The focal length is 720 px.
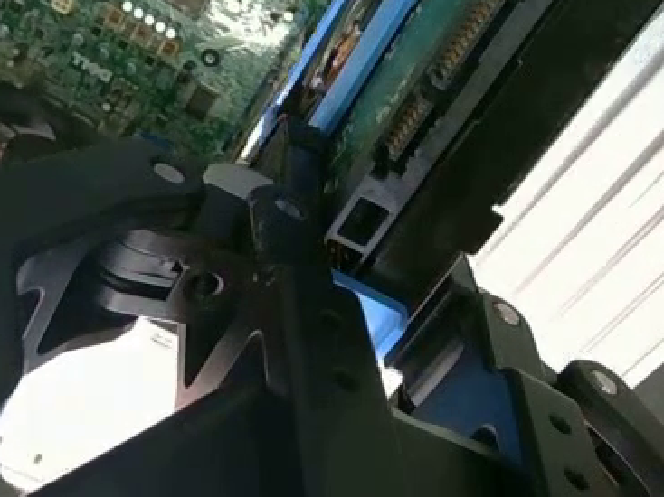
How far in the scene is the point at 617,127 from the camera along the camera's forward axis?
1.544 feet

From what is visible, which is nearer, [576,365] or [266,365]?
[266,365]

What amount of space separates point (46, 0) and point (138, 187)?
0.376 meters

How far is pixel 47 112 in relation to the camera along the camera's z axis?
0.404 meters

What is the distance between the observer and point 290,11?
1.378 ft

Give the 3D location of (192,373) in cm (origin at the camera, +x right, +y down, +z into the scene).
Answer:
(-2.1, 1.9, 11.0)

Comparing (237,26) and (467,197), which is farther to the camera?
(237,26)

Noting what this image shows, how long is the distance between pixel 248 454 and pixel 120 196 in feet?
0.142

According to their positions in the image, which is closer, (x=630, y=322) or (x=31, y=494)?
(x=31, y=494)

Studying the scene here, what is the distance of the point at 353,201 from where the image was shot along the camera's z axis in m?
0.132

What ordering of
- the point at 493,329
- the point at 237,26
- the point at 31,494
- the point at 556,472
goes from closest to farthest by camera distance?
the point at 31,494, the point at 556,472, the point at 493,329, the point at 237,26

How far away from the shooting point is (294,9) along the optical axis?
0.421 meters

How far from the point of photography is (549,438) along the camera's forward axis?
0.094 meters

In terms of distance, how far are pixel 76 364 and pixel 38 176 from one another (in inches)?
21.52

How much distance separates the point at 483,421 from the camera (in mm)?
107

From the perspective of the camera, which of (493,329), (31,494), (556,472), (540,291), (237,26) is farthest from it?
(540,291)

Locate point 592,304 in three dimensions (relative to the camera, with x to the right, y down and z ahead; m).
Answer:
(0.196, 0.042, 0.546)

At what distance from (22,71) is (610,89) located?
375mm

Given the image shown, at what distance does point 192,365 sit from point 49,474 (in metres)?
0.648

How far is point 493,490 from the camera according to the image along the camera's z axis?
90mm

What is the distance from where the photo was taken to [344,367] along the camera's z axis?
0.286ft

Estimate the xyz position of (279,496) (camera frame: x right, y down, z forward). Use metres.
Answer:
(-0.005, 0.025, 0.073)

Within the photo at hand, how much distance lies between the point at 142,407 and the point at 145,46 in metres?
0.327
